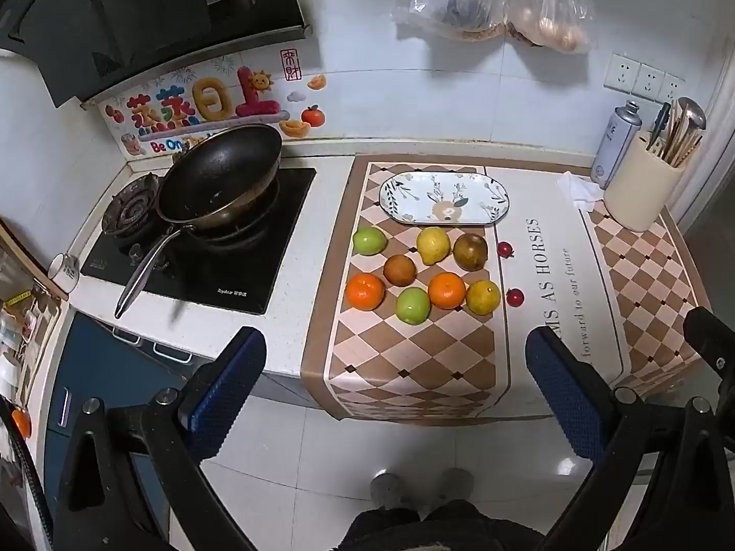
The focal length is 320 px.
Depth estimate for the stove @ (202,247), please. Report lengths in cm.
61.1cm.
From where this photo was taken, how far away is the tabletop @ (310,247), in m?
0.609m.
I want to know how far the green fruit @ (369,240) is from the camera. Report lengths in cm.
56.0cm.
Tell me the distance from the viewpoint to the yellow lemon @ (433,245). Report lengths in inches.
21.4in.
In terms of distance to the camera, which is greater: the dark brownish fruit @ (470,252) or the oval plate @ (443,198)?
The oval plate.
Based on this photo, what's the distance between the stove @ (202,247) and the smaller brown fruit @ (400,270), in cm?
45.1cm.
